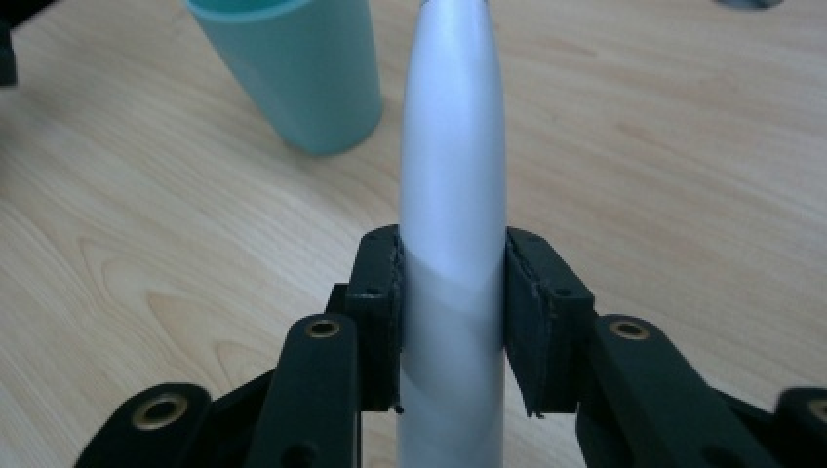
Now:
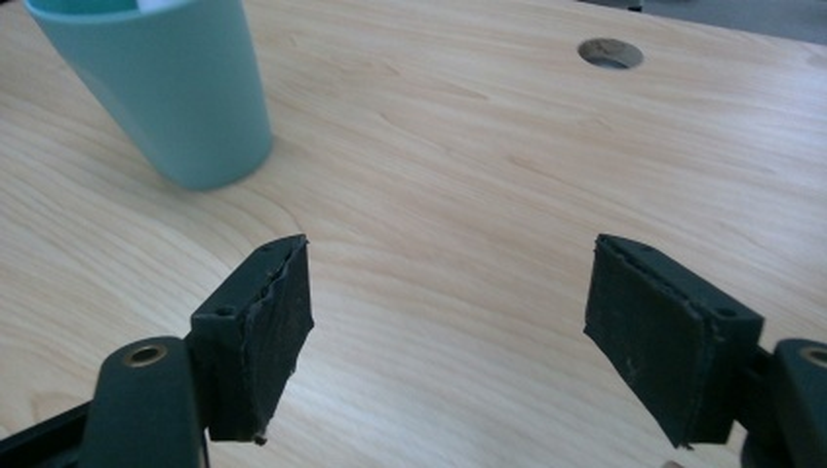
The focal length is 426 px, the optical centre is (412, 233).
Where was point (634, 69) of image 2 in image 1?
[775, 8]
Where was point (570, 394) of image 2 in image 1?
hidden
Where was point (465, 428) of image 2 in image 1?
hidden
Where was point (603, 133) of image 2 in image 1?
[728, 95]
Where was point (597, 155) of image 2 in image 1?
[719, 121]
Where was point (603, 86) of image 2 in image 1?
[732, 35]
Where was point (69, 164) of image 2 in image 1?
[200, 134]
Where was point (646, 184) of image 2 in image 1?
[774, 156]
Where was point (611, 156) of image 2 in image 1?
[735, 124]
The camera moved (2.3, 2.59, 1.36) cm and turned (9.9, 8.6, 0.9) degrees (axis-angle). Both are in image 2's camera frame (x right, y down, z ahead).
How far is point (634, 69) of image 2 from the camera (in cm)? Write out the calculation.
In image 1: (775, 8)
Lens distortion: small
With the camera's turn undone = (775, 8) rotated by (-9.9, -8.6, -0.9) degrees = (655, 108)
Disparity in y = 108 - 69 = 39 px
Pixels from centre = 108 - 233 = -125 px
Depth = (focal length · move down - pixels from centre · move ahead) / disparity = (426 · 2.59 - (-125) · 1.36) / 39 = (1103.34 - (-170)) / 39 = 1273.34 / 39 = 32.6 cm
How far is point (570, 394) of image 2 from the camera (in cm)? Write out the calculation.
In image 1: hidden, so can't triangulate
Estimated depth ≈ 16.7 cm
